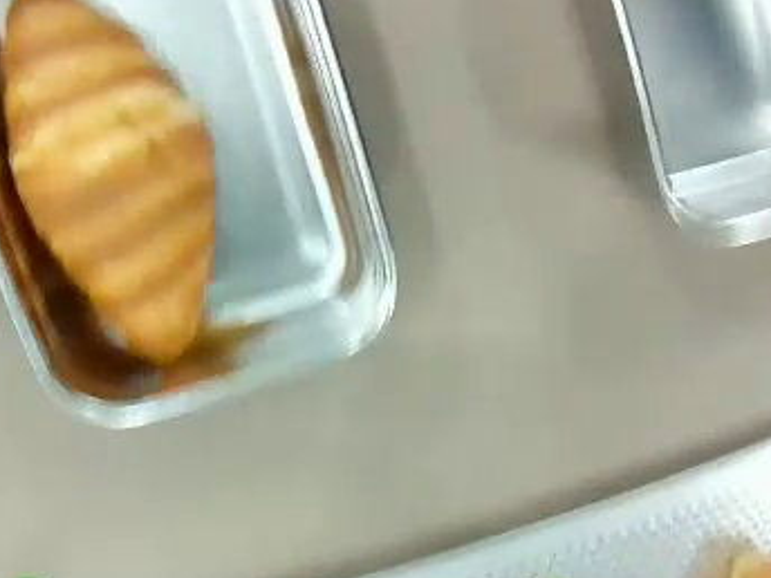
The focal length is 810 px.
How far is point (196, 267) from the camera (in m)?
0.293
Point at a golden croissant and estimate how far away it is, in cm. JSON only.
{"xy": [110, 180], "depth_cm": 26.0}
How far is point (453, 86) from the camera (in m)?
0.300
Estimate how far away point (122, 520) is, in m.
0.350
